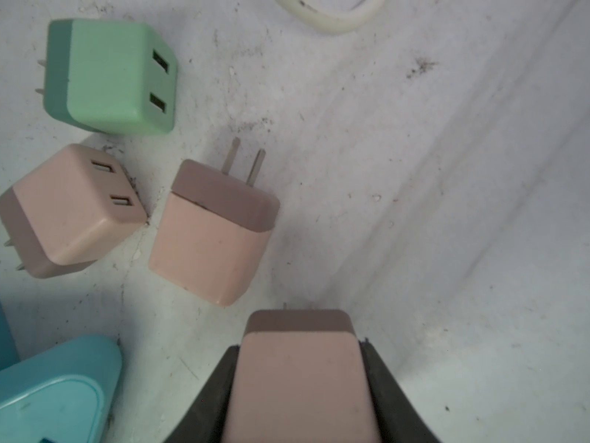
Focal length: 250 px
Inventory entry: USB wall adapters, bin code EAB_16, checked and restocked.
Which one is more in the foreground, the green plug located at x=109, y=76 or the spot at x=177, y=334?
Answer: the green plug located at x=109, y=76
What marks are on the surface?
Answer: It has dark specks, smudges and scuffs.
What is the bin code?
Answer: The bin code is EAB_16.
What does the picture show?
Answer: A gripper holds a pink block-shaped plug above a scuffed pale surface, with two more pink plugs, a green one and a teal object nearby.
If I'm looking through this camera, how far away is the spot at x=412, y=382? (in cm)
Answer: 11.4 cm
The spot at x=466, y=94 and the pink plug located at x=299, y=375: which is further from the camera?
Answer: the spot at x=466, y=94
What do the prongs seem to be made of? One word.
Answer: Metal
